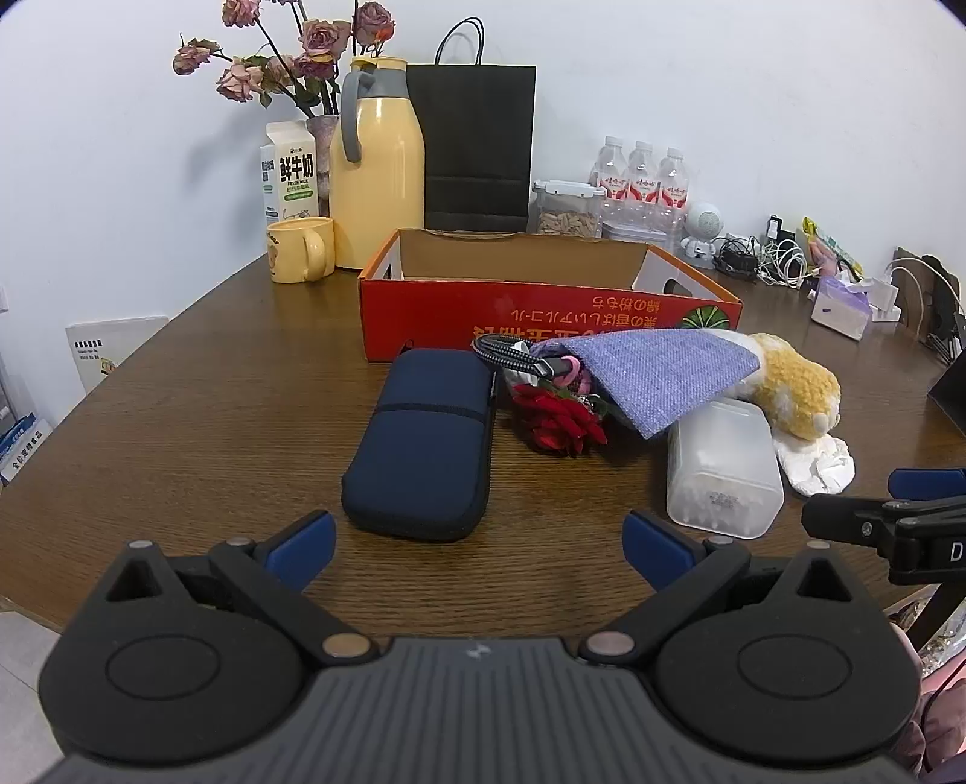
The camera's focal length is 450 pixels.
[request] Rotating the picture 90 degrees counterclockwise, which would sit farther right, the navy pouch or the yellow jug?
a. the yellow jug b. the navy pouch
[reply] b
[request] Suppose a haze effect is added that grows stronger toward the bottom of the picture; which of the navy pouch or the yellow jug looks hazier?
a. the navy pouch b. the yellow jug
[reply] a
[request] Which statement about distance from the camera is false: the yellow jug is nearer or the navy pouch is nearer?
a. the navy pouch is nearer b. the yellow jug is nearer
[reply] b
